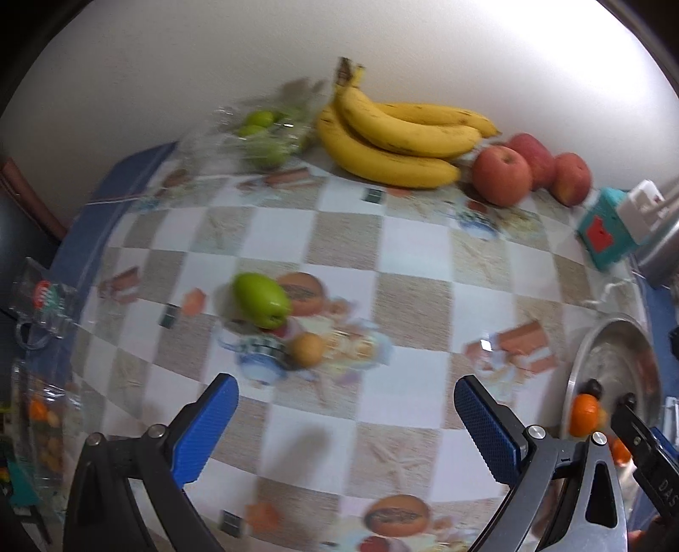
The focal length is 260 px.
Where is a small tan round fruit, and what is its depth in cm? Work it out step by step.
Position in the image: (307, 347)
Edges: (291, 358), (323, 342)
Apparent size = √((323 − 291)² + (358 − 342)²) = 36 px
Real size ≈ 2.6 cm
Depth = focal length × real size / apparent size = 260 × 2.6 / 36 = 18.8 cm
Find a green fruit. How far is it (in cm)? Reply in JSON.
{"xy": [262, 301], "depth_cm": 18.5}
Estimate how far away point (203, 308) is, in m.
0.219
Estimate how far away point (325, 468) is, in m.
0.163
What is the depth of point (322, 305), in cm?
21.4
